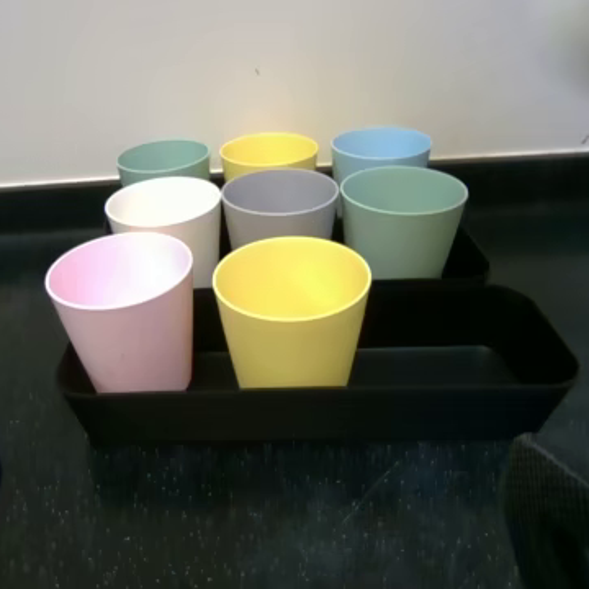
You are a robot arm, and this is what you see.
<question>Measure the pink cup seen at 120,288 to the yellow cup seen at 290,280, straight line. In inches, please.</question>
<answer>Approximately 3.7 in.</answer>
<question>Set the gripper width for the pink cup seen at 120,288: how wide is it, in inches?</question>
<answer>Roughly 2.6 in.</answer>
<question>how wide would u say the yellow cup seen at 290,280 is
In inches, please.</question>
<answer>2.5 in</answer>
